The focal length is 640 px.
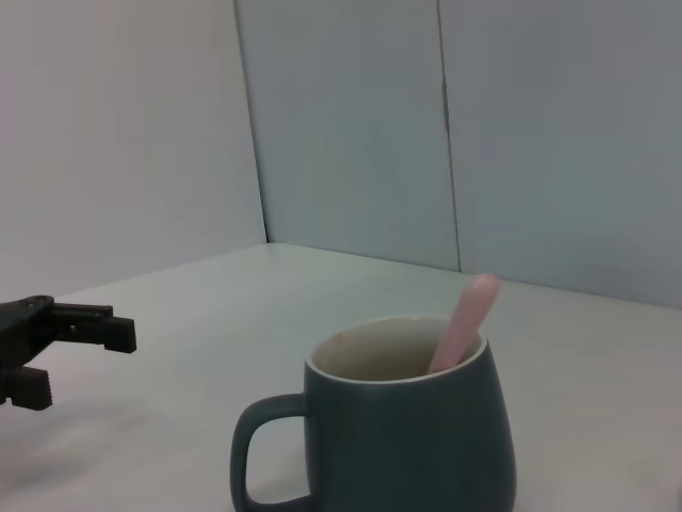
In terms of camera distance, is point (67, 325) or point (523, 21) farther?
point (523, 21)

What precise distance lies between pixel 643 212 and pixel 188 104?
0.600 meters

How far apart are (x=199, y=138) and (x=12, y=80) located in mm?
240

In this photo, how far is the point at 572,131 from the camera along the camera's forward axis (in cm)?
55.3

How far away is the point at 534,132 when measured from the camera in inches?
22.92

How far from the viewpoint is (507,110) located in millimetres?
597

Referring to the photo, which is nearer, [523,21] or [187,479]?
[187,479]

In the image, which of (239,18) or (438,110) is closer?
(438,110)

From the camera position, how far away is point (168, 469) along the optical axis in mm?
373

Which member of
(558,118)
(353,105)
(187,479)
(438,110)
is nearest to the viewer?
(187,479)

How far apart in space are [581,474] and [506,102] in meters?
0.370

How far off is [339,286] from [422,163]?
0.162 meters

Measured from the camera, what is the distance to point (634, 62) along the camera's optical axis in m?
0.500

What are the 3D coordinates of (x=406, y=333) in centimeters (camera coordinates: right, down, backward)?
(2.8, 3.7, -31.3)

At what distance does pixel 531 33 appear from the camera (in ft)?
1.834

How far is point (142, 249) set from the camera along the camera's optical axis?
0.865 meters

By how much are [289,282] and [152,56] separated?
1.152 feet

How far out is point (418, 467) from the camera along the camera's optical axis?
25.1cm

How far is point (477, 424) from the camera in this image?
0.259 metres

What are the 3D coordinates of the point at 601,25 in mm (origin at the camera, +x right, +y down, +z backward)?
(199, -182, -511)

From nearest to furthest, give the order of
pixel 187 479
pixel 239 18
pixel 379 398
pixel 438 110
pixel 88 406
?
pixel 379 398, pixel 187 479, pixel 88 406, pixel 438 110, pixel 239 18

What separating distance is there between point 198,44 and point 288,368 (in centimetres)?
55.3

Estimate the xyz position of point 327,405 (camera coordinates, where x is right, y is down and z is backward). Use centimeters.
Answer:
(-0.8, 6.0, -26.0)
